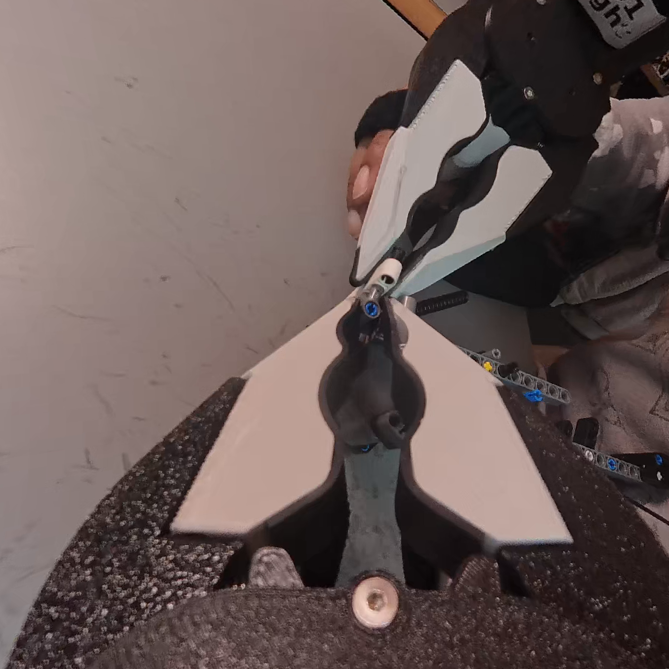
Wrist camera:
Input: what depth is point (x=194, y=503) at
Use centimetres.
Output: Roughly 7 centimetres.
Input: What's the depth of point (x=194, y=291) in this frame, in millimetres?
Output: Maybe 185 millimetres.
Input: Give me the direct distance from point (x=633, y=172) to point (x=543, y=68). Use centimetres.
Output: About 21 centimetres, straight-line.
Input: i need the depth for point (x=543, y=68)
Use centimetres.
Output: It's roughly 17 centimetres from the lens.
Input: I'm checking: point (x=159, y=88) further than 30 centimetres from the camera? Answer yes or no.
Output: No.
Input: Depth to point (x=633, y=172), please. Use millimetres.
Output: It's about 308 millimetres away.
